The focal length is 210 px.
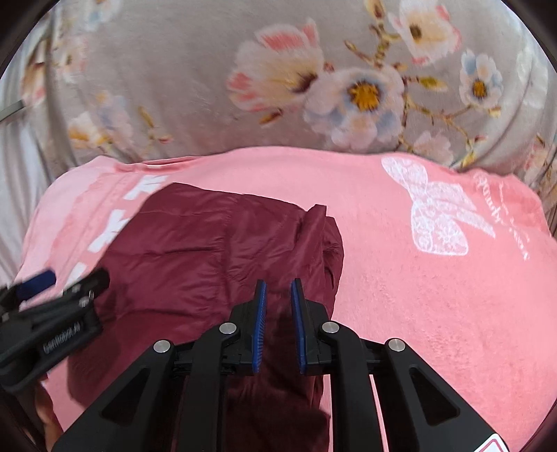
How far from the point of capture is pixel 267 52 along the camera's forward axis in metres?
0.271

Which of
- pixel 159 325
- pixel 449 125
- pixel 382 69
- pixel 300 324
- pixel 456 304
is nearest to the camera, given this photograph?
pixel 300 324

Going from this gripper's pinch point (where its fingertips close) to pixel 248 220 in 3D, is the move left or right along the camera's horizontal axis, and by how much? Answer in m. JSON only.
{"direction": "left", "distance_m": 0.029}

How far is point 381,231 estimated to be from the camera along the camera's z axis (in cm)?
27.9

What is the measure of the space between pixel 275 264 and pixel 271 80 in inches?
13.45

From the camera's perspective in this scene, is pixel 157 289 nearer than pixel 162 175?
Yes

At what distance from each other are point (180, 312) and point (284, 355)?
81 millimetres

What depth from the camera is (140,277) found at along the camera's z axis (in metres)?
0.156

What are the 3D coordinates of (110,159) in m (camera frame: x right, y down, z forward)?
(-0.490, -0.216, 0.454)

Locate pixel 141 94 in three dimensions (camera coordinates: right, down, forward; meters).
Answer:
(-0.300, -0.303, 0.322)

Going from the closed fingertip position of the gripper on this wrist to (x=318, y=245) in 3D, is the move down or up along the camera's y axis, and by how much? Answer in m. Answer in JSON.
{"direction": "up", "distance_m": 0.028}

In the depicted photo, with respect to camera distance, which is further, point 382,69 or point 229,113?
point 229,113

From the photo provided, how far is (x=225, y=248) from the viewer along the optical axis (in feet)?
0.546

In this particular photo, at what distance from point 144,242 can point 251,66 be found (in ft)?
1.092

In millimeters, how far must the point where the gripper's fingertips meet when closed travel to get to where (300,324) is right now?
51

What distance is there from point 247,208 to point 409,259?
0.210m

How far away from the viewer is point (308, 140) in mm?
440

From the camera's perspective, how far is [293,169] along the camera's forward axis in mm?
385

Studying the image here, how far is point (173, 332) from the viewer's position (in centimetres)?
12.7

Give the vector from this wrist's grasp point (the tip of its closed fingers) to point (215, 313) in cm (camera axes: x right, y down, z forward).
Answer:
(-4.6, 1.8, 0.9)

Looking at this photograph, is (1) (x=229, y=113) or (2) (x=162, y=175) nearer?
(1) (x=229, y=113)

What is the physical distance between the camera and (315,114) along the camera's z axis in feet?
1.258

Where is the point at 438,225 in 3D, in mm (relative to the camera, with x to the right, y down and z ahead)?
(252, -13, 278)

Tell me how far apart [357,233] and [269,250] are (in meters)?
0.162

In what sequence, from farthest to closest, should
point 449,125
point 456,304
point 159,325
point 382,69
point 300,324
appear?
1. point 449,125
2. point 382,69
3. point 456,304
4. point 159,325
5. point 300,324

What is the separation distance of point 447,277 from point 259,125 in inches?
16.74

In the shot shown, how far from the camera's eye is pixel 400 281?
0.222m
